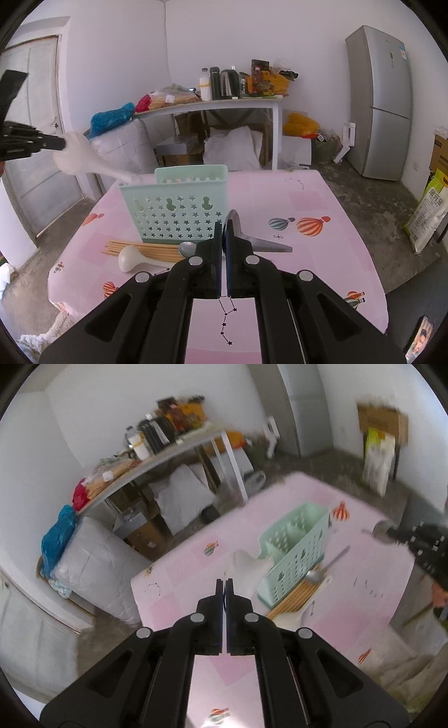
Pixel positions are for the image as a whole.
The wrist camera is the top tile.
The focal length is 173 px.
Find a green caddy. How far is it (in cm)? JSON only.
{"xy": [178, 207], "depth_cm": 26.9}
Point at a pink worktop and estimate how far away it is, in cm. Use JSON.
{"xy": [322, 252], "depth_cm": 26.8}
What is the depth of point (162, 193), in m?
0.259
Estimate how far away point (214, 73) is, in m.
0.906
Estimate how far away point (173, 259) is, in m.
0.287
